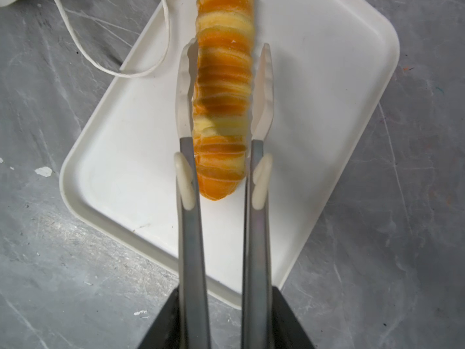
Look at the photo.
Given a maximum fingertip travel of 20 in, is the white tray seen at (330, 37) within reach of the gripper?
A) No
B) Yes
B)
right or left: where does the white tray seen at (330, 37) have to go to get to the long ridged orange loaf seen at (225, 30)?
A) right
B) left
B)
